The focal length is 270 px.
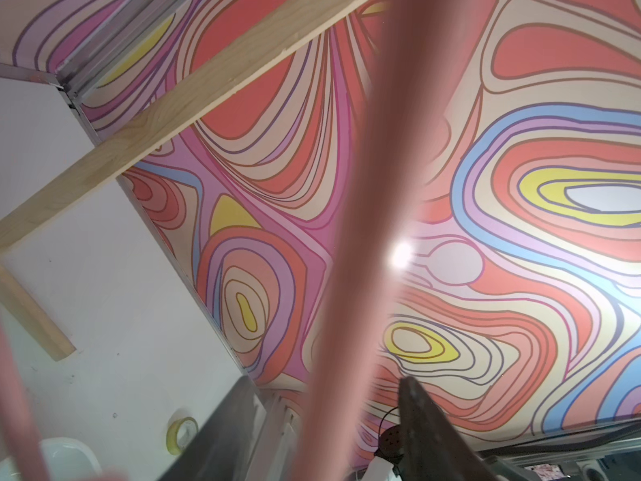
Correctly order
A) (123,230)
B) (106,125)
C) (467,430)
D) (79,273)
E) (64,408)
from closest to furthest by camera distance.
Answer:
(64,408) < (79,273) < (123,230) < (106,125) < (467,430)

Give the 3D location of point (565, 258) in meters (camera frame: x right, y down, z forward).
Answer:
(0.406, 0.027, 0.445)

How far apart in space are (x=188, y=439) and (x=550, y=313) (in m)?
0.641

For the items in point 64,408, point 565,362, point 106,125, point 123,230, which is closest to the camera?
point 64,408

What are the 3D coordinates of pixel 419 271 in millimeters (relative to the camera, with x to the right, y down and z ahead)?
(182, 53, 500)

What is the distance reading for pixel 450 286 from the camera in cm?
49.8

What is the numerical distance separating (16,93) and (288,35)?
0.486m

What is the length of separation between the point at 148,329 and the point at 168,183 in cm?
26.8

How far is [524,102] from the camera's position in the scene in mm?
389

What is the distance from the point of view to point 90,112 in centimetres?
53.9

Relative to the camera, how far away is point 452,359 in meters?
0.549

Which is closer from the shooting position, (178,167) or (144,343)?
(144,343)

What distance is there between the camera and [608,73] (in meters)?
0.360

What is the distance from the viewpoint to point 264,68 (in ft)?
0.620

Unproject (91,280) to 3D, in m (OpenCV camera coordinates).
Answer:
(-0.333, 0.055, 0.401)

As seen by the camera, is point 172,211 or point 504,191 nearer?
point 504,191

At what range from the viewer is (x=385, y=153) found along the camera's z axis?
110mm

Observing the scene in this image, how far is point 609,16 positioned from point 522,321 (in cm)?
43.8

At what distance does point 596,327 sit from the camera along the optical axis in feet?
1.555

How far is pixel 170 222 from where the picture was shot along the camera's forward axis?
58.4 centimetres

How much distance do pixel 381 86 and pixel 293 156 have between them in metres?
0.396

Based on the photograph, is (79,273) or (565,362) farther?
(565,362)

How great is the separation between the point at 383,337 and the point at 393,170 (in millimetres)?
508
